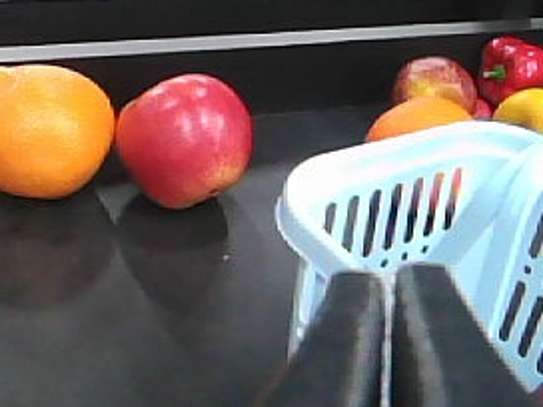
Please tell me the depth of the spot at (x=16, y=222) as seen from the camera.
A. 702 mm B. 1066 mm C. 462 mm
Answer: A
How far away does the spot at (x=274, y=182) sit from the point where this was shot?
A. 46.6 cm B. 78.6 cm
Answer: B
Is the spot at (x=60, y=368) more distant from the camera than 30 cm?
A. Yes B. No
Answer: A
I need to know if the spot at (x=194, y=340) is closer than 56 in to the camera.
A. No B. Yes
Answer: B
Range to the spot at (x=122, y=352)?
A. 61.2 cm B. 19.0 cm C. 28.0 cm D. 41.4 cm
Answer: A
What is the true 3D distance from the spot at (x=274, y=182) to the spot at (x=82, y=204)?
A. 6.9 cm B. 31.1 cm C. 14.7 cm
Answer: C
